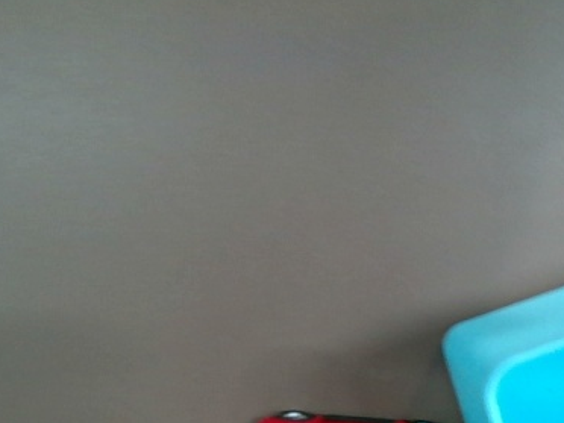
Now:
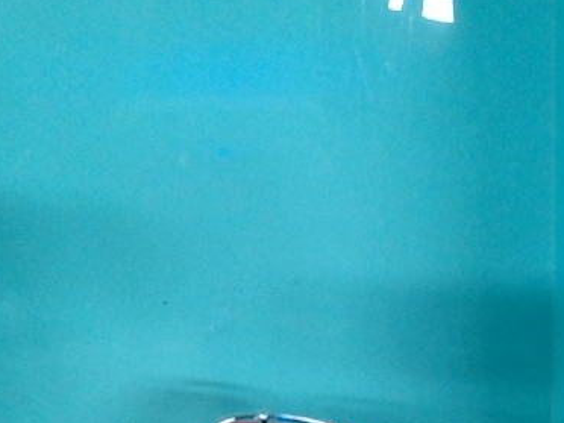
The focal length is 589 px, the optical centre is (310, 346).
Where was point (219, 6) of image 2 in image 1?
out of view
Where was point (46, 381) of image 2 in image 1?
out of view
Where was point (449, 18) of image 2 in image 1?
out of view
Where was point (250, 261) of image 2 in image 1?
out of view
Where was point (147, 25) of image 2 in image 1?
out of view
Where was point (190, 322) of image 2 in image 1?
out of view
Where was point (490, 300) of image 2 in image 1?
out of view
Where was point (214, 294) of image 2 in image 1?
out of view
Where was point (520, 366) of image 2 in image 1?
out of view
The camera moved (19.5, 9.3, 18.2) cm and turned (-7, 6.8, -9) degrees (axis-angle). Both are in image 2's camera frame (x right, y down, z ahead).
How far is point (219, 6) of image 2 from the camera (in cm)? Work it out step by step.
Same point in image 1: out of view, so can't triangulate
Estimated depth ≈ 15.7 cm
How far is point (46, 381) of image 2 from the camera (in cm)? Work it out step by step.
Same point in image 1: out of view, so can't triangulate
Estimated depth ≈ 18.8 cm
